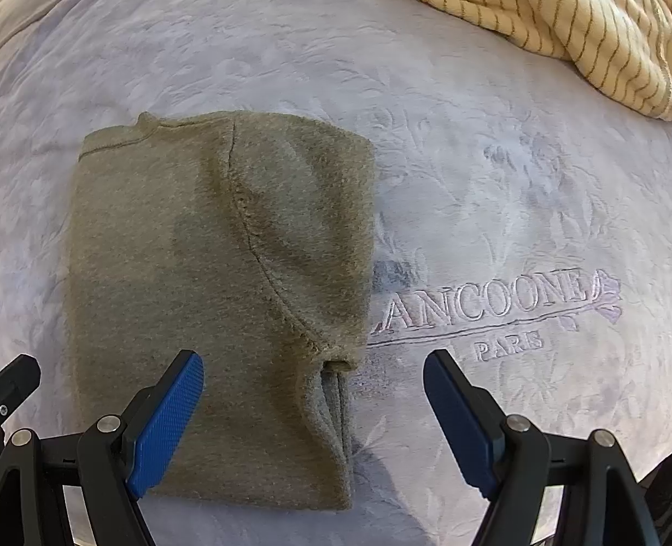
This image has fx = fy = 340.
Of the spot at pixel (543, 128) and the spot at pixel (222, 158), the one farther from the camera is the spot at pixel (543, 128).
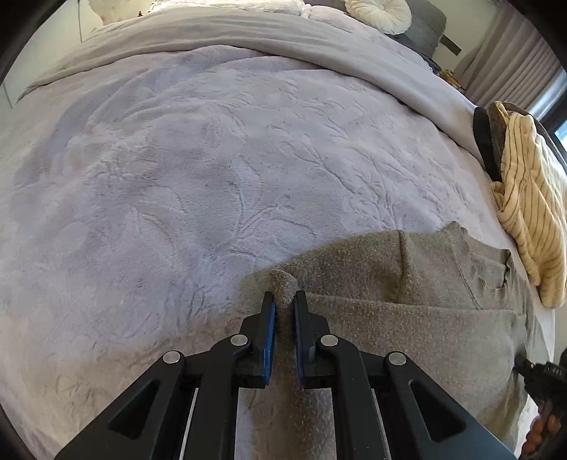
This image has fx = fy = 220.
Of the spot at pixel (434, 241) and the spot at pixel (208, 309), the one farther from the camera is the spot at pixel (434, 241).
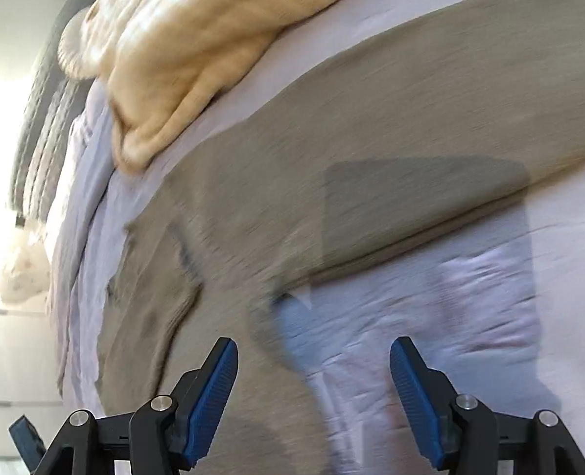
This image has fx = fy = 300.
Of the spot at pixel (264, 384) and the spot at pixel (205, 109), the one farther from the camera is the spot at pixel (205, 109).
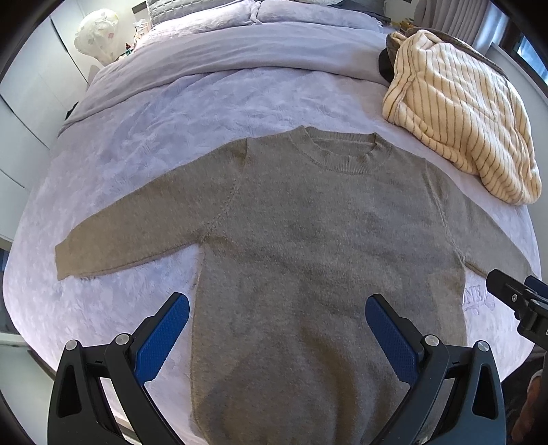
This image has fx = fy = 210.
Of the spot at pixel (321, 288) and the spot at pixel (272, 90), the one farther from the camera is the spot at pixel (272, 90).
